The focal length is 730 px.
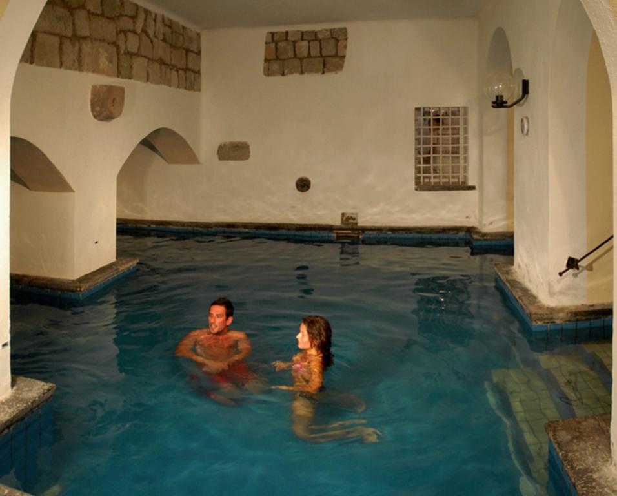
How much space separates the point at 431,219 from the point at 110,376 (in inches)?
299

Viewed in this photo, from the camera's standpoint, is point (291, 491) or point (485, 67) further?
point (485, 67)

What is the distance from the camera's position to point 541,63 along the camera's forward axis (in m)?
6.44

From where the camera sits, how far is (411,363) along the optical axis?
18.3 feet

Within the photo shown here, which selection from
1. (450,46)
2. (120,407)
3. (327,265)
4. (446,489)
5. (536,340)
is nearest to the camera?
(446,489)

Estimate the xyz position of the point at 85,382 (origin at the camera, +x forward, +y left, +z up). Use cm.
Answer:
(516, 158, -95)

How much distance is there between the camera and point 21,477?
376 centimetres

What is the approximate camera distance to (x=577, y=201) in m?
6.21

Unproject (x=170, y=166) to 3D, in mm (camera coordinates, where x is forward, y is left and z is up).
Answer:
(12711, 2407, 1409)

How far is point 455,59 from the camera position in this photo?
11.5 m

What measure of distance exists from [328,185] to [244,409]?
7873 mm

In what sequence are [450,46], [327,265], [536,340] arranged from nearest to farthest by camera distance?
[536,340]
[327,265]
[450,46]

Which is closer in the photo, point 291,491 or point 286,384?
point 291,491

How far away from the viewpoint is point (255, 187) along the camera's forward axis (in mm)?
12492

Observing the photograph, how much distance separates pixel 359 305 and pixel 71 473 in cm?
392

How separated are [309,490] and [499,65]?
27.6 feet

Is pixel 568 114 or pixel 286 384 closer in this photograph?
pixel 286 384

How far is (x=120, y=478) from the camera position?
3752mm

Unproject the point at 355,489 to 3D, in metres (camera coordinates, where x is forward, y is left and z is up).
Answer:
(3.62, -0.23, -1.19)

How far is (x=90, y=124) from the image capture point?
8055mm

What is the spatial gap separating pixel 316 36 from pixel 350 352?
739 centimetres

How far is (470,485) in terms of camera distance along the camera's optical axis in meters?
3.63

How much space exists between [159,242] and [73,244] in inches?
137
